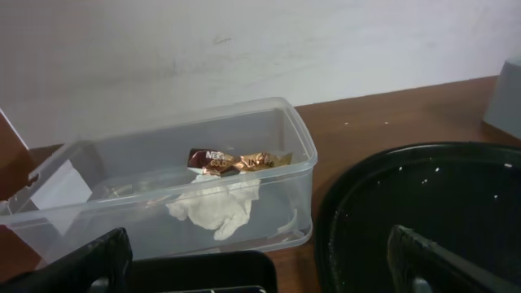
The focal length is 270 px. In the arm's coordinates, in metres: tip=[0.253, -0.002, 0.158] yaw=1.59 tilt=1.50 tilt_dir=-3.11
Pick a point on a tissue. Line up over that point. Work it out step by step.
Tissue: at (216, 207)
Where the gripper would land: below the image
Offset right in the image ≈ -0.058 m
Offset up in the image ≈ 0.131 m
Image right, in the arm's axes = (cos(yaw), sin(yaw)) = (cos(1.59), sin(1.59)) = (-0.019, 1.000)
Image up, in the arm's axes = (-sin(yaw), cos(yaw)) = (-1.000, -0.019)
Move = offset right × image right + offset up × image up = -0.058 × (-0.019, 1.000) + 0.131 × (-1.000, -0.019) = (-0.130, -0.060) m
Target = tip + move = (0.253, -0.002) + (-0.130, -0.060) = (0.123, -0.062) m
Distance to move = √((-0.130)² + (-0.060)²) = 0.143 m
Lined up before the move (within 0.02 m)? 0.143 ≥ 0.02, so no
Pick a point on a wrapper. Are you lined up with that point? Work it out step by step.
Wrapper: at (237, 161)
Where the gripper would land: below the image
Offset right in the image ≈ -0.055 m
Offset up in the image ≈ 0.267 m
Image right, in the arm's axes = (cos(yaw), sin(yaw)) = (cos(1.59), sin(1.59)) = (-0.019, 1.000)
Image up, in the arm's axes = (-sin(yaw), cos(yaw)) = (-1.000, -0.019)
Move = offset right × image right + offset up × image up = -0.055 × (-0.019, 1.000) + 0.267 × (-1.000, -0.019) = (-0.266, -0.060) m
Target = tip + move = (0.253, -0.002) + (-0.266, -0.060) = (-0.013, -0.062) m
Distance to move = √((-0.266)² + (-0.060)²) = 0.273 m
Lined up (within 0.02 m)? 0.273 ≥ 0.02, so no
